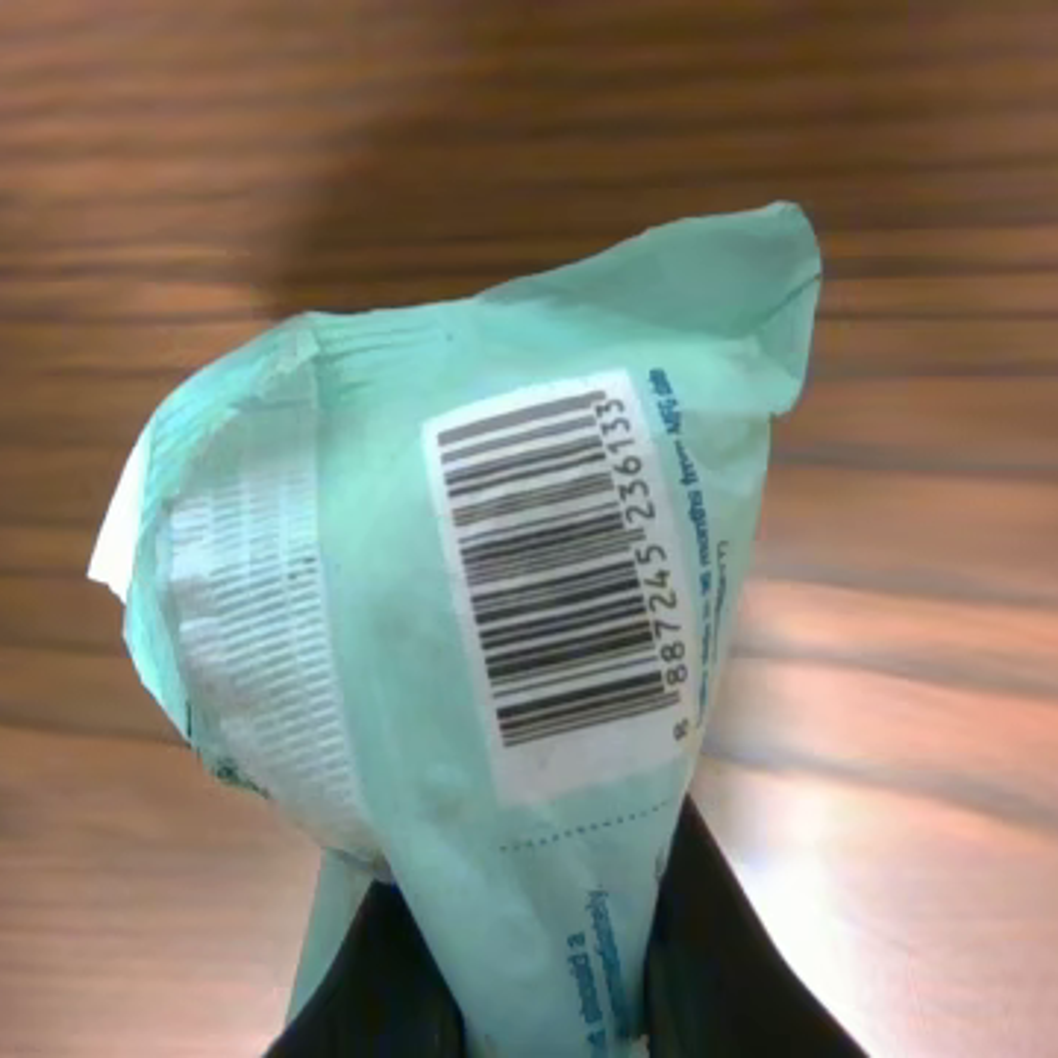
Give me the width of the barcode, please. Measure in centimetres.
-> 1.6 centimeters
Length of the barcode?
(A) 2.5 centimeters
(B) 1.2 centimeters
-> A
